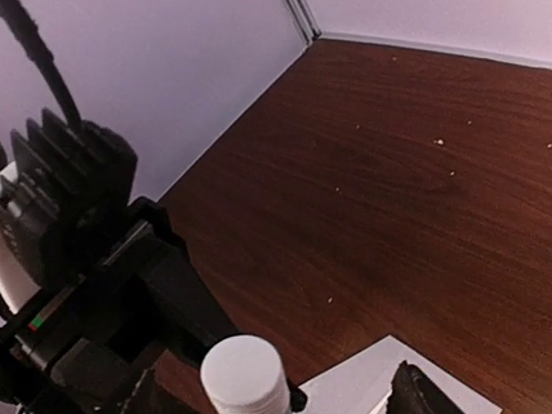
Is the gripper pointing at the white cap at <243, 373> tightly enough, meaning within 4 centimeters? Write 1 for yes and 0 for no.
1
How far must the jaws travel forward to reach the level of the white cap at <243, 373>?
~0.017 meters
